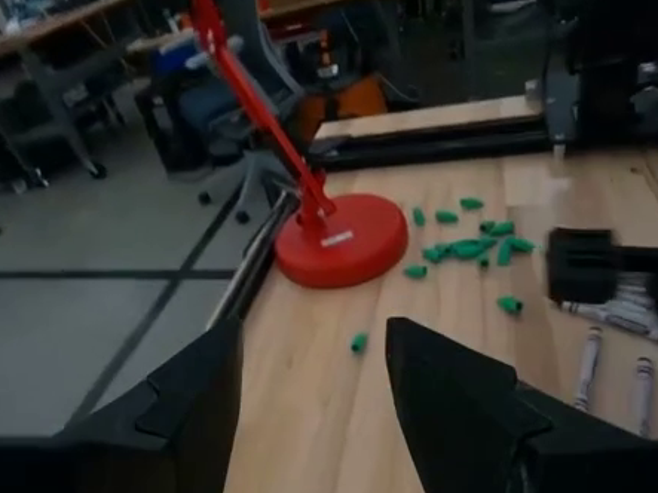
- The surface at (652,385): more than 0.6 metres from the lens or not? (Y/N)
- N
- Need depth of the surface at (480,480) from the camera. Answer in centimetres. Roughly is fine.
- 7 centimetres
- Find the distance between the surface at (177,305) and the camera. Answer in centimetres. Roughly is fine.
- 192 centimetres
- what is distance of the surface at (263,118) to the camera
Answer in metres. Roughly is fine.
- 0.50 metres
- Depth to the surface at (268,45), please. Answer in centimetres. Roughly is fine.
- 216 centimetres
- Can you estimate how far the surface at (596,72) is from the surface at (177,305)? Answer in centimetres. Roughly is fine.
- 169 centimetres
